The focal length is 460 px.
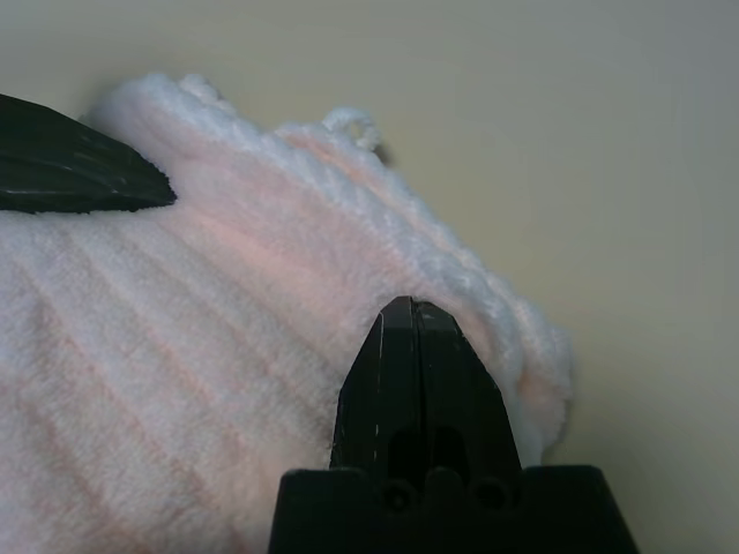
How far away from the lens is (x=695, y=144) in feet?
0.61

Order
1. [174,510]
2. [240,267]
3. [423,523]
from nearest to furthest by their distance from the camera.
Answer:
[423,523] → [174,510] → [240,267]

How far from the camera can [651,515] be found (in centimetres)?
12.1

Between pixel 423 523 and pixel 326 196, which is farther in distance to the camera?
pixel 326 196

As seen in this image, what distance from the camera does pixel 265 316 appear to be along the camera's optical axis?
16.9cm

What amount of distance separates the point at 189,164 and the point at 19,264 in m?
0.07

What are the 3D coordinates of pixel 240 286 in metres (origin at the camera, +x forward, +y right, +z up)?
(0.176, -0.047, -0.004)

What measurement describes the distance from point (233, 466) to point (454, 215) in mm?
113

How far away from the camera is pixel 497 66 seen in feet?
0.70

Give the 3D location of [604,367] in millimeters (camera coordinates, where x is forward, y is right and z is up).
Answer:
(141, 75, -28)

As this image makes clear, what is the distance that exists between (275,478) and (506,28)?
0.750 ft

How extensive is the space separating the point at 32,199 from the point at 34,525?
0.11 meters

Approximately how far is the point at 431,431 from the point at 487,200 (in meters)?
0.10

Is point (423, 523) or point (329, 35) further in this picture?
point (329, 35)

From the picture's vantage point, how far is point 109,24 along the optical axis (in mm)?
229

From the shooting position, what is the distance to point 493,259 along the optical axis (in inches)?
6.26

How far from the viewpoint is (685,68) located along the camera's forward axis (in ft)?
0.69

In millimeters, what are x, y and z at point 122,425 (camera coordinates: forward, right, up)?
(147, -78, -48)

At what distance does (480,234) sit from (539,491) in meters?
0.10

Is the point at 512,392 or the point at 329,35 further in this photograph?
the point at 329,35

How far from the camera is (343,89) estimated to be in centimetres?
20.4

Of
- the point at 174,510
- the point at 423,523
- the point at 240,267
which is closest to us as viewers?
the point at 423,523

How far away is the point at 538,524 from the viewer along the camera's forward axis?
0.07m
